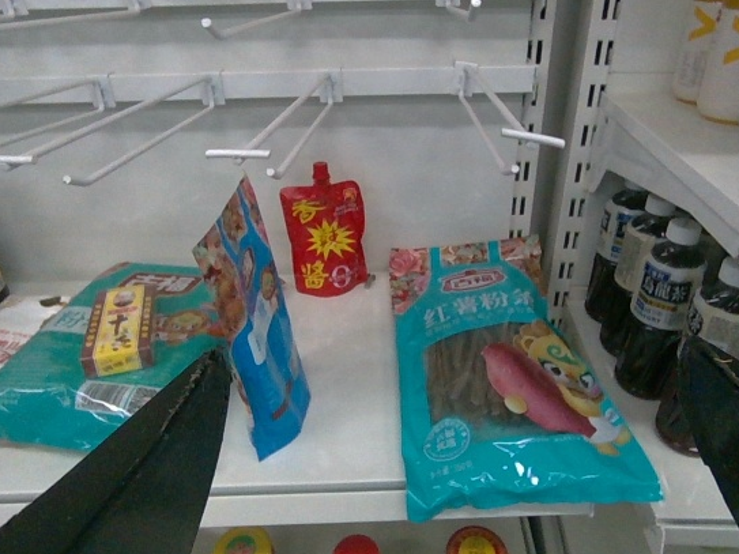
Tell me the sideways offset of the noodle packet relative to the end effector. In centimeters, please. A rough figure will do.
10 centimeters right.
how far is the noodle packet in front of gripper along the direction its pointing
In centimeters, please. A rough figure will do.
30 centimeters.
